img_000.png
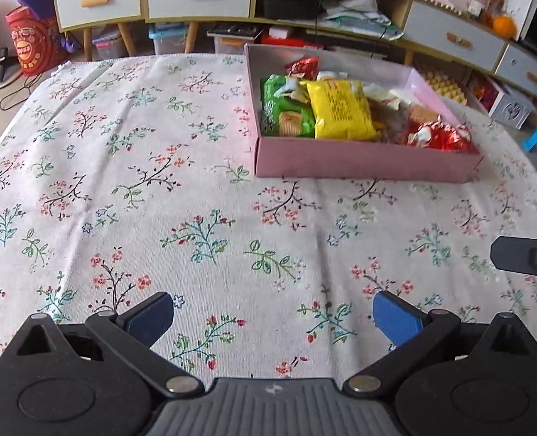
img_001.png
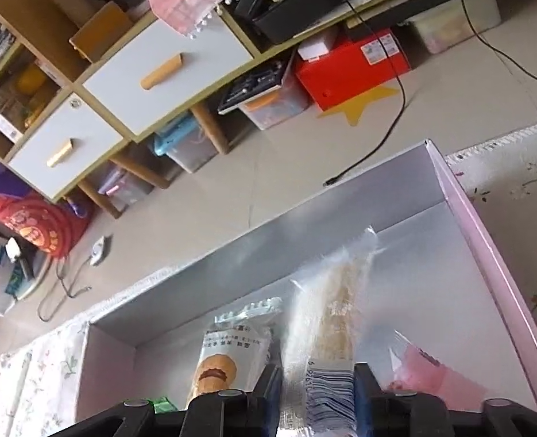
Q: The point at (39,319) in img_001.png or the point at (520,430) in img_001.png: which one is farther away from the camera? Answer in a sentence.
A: The point at (39,319) in img_001.png is the farther one.
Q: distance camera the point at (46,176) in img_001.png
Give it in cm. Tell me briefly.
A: Depth: 111.6 cm.
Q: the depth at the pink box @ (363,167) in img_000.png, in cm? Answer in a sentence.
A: The depth is 27.4 cm.
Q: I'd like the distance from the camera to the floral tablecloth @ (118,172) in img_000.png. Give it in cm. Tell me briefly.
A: Maybe 26.1 cm.
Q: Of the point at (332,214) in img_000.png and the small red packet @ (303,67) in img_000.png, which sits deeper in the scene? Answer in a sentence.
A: The small red packet @ (303,67) in img_000.png sits farther back.
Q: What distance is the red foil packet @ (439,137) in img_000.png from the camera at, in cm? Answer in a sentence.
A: I'd say 27.1 cm.
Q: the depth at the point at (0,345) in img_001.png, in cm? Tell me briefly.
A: Around 147.7 cm.
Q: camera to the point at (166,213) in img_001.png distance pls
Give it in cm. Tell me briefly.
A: Estimated at 111.6 cm.
